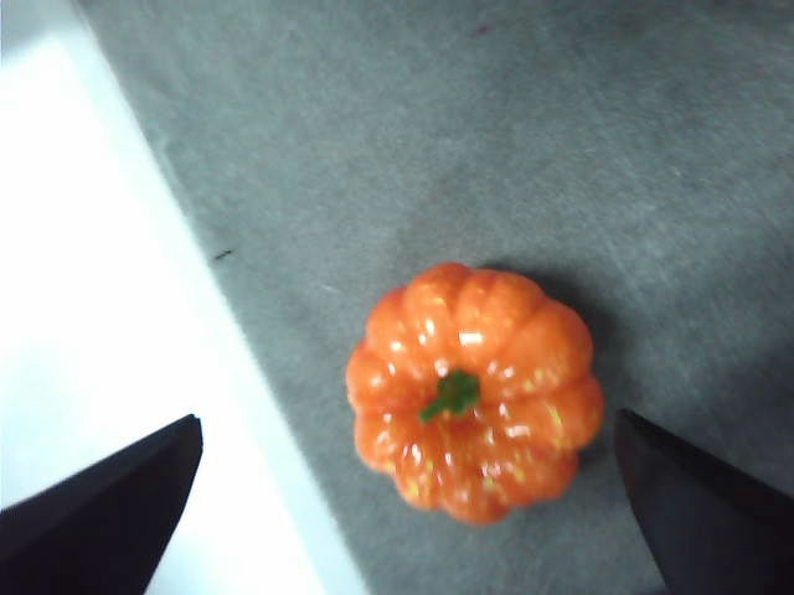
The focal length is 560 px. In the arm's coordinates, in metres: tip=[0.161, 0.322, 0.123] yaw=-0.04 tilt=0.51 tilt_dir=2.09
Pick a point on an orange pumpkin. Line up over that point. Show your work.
Orange pumpkin: at (475, 397)
Spot straight below the gripper: (448, 405)
Gap right in the picture ≈ 0.008 m
Gap up in the picture ≈ 0.003 m
Picture right, in the arm's axes = (cos(yaw), sin(yaw)) = (cos(-0.04), sin(-0.04)) = (0.999, -0.040)
Picture up, in the arm's axes = (-sin(yaw), cos(yaw)) = (0.040, 0.999)
Move = gap right × picture right + gap up × picture up = 0.008 × (0.999, -0.040) + 0.003 × (0.040, 0.999) = (0.008, 0.003) m
Target = tip + move = (0.161, 0.322) + (0.008, 0.003) = (0.169, 0.325) m
Distance to move = √(0.008² + 0.003²) = 0.009 m
Lined up to begin with (within 0.02 m)? 0.009 < 0.02, so yes
